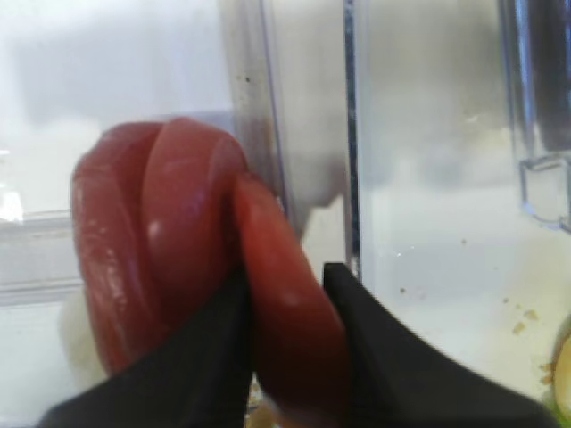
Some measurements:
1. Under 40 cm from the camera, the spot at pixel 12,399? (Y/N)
Y
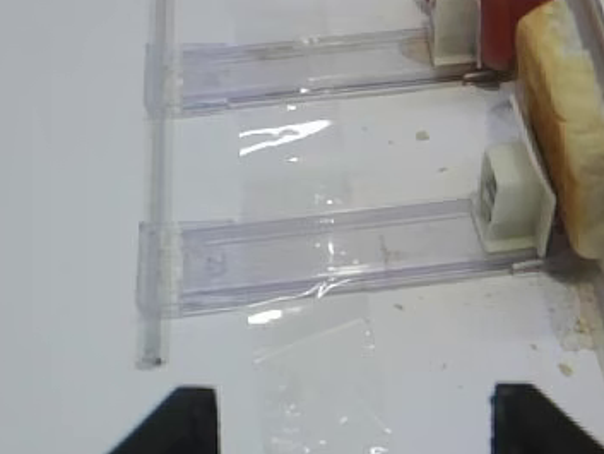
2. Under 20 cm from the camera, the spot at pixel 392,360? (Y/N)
N
